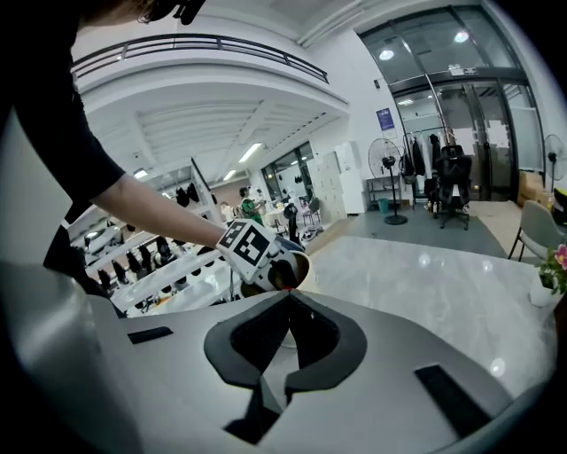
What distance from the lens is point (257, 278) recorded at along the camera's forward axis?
0.24 m

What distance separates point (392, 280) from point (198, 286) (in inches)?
71.31

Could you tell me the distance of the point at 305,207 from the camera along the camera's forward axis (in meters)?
4.47

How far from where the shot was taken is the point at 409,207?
2.27 meters

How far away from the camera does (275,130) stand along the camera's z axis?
3.15 m

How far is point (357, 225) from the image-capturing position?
2452mm

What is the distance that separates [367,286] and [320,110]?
3.05 metres

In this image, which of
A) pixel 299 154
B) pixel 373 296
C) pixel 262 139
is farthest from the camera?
pixel 299 154

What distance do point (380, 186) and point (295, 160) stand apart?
309.9 centimetres

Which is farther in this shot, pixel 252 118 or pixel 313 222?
pixel 313 222

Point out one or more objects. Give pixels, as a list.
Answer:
- container [299,263]

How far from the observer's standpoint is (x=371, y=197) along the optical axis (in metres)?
2.97

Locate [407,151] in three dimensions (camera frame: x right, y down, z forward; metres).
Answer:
(2.361, -1.512, 1.987)

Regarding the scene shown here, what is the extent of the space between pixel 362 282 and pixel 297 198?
4635mm

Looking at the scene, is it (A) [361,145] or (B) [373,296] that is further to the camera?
(A) [361,145]

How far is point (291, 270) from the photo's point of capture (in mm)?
286

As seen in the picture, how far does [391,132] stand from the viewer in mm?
2066

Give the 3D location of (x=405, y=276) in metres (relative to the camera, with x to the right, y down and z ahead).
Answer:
(0.364, 0.162, 0.337)
